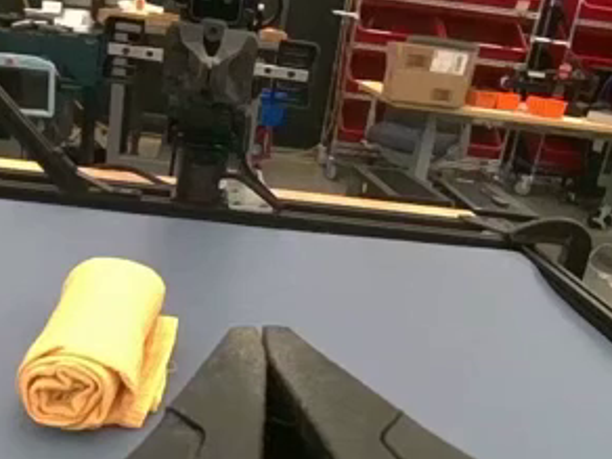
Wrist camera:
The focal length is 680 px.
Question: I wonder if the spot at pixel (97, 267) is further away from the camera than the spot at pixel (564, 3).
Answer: No.

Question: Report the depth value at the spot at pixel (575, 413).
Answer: 19.2 in.

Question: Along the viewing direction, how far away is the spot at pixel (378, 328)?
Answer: 21.9 in.

